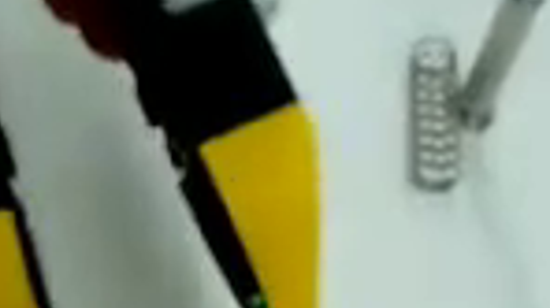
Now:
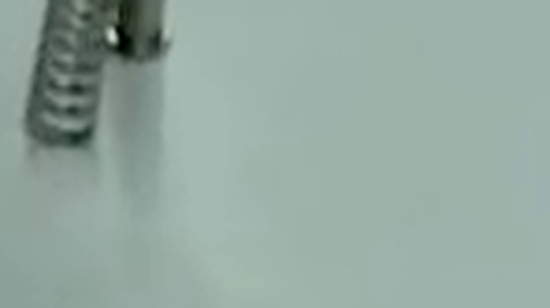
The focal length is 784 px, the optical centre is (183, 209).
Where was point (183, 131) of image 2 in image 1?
[508, 187]
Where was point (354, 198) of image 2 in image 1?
out of view
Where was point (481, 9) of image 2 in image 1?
out of view
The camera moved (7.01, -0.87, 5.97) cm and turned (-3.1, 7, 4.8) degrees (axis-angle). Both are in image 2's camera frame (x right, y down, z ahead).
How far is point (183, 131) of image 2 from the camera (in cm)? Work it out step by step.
In image 1: (508, 187)
Lens distortion: too large to triangulate
Depth by eye ~ 17.6 cm
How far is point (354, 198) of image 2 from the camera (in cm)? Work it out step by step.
In image 1: out of view, so can't triangulate
Depth by eye ~ 17.2 cm
